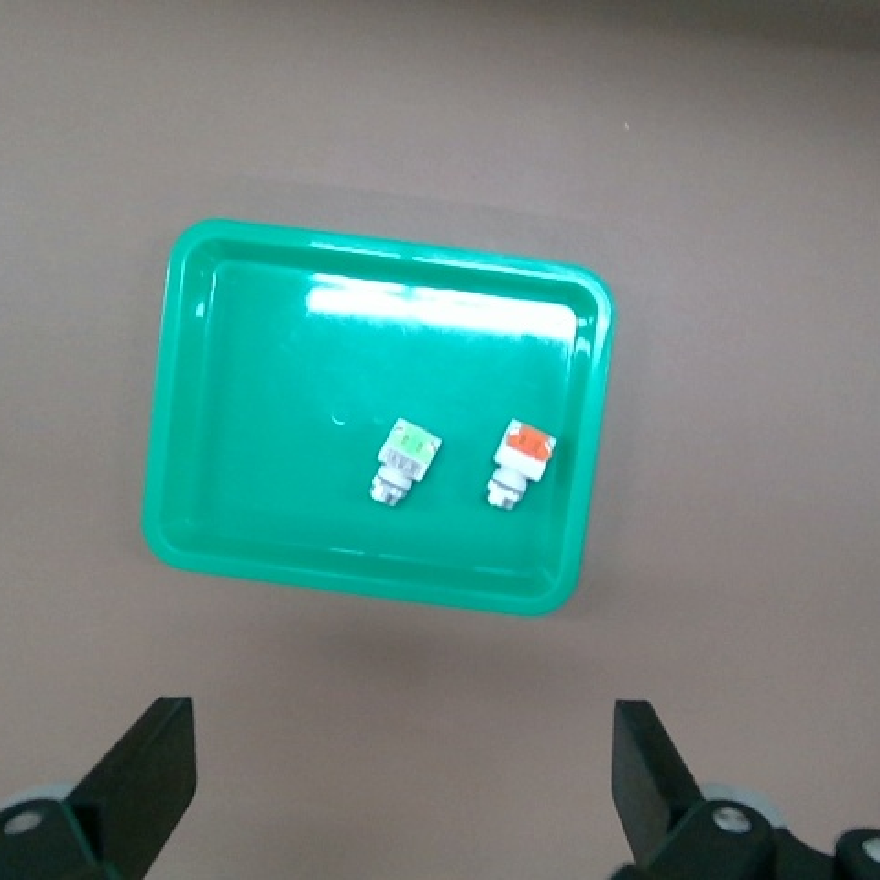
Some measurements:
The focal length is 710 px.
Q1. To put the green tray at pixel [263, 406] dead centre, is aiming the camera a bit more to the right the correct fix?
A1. No

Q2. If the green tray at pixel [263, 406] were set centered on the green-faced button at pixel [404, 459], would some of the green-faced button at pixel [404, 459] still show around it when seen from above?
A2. No

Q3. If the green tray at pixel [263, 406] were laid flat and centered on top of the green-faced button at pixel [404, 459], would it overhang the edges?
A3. Yes

